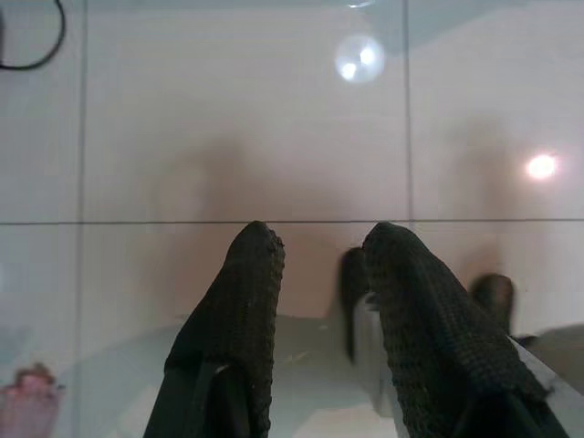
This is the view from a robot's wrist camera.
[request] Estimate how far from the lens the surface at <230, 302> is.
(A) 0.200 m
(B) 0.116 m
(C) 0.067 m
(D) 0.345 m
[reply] (C) 0.067 m
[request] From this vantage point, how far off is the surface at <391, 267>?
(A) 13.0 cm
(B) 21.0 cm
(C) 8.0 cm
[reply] (C) 8.0 cm
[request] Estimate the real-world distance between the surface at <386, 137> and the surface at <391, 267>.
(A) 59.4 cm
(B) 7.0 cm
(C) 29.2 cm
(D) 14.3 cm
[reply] (A) 59.4 cm
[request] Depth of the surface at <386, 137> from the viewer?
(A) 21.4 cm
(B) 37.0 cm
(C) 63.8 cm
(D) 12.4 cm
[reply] (C) 63.8 cm
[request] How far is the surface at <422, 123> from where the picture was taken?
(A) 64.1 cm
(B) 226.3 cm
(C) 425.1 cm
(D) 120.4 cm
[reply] (A) 64.1 cm
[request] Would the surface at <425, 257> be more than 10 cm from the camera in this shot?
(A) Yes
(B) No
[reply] (B) No
